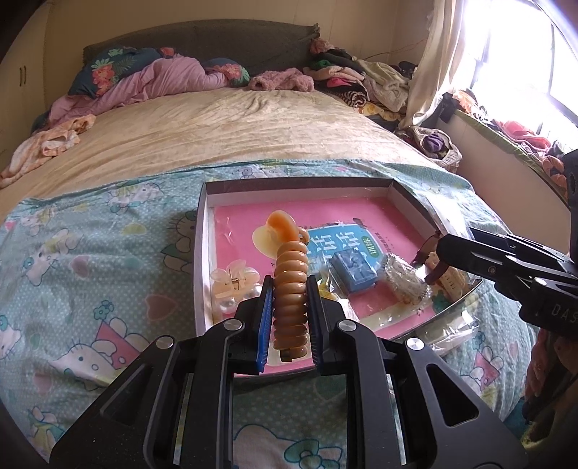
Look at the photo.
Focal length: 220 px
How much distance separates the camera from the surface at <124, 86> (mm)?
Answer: 789 mm, roughly.
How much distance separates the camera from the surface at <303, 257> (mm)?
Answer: 120 mm, roughly.
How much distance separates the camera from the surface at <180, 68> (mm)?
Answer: 922 mm, roughly.
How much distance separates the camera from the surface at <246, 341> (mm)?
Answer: 74 mm, roughly.
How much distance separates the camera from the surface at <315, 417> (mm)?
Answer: 119 mm, roughly.
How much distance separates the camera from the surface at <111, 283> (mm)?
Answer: 169 mm, roughly.
